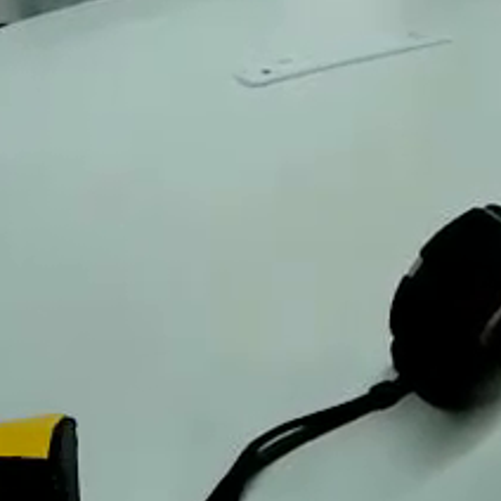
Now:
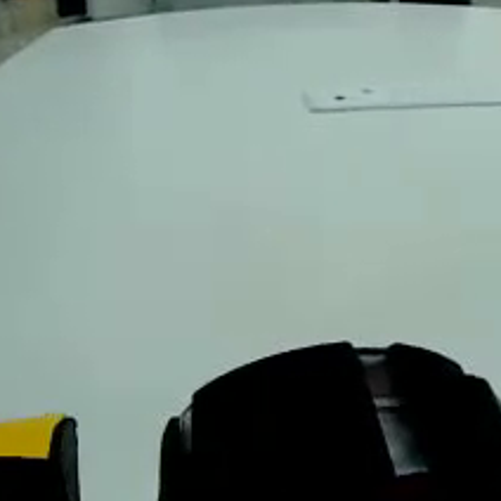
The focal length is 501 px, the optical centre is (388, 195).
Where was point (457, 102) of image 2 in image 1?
[355, 58]
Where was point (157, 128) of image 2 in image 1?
[128, 128]
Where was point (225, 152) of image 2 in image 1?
[208, 134]
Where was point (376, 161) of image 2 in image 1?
[329, 118]
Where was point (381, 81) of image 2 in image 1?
[285, 49]
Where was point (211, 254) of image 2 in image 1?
[262, 211]
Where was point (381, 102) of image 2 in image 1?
[299, 69]
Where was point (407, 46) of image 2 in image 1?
[282, 11]
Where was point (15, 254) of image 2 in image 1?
[91, 263]
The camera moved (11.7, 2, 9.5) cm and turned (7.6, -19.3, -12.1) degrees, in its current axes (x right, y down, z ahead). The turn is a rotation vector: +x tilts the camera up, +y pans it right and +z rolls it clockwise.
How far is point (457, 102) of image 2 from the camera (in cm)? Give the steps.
Match in image 1: (355, 58)
Lens distortion: small
Corrected for the turn = (355, 58) rotated by (-7.6, 19.3, 12.1) degrees = (548, 137)
Shift in x = 548 - 457 = 91 px
Pixels from centre = 548 - 388 = 160 px
Depth = (focal length * move right - pixels from centre * move ahead) / shift = (501 * 11.7 - 160 * 9.5) / 91 = (5861.7 - 1520) / 91 = 4341.7 / 91 = 47.7 cm
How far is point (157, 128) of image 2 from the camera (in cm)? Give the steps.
Match in image 1: (128, 128)
Lens distortion: too large to triangulate
Depth: about 38.9 cm
